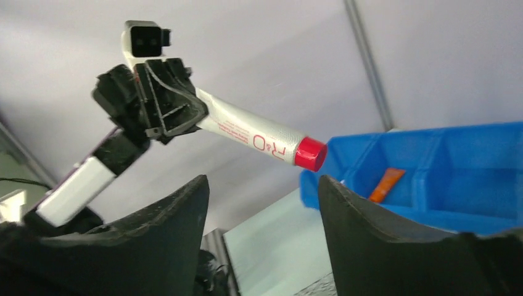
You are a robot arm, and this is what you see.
Is the separation between the toothpaste near (256,137) and the tool tip below 6 cm? Return a boolean.
Answer: false
